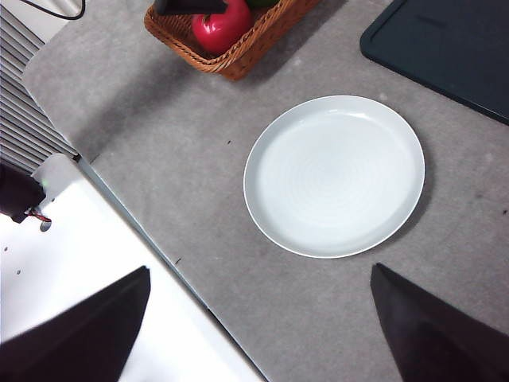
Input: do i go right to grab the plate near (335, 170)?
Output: Yes.
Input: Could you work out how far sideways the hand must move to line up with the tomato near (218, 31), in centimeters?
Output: Left 5.6 cm.
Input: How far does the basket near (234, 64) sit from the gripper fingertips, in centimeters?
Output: 38.0 cm.
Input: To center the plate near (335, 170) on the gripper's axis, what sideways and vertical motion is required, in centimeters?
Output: Right 8.0 cm; down 4.8 cm.
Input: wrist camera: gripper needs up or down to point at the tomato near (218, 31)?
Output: Up.
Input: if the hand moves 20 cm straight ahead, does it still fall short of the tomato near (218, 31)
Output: Yes.
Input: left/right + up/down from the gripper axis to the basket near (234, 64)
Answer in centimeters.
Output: Left 3.4 cm; up 5.6 cm.
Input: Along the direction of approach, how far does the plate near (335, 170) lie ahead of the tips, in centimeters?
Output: 26.3 cm.
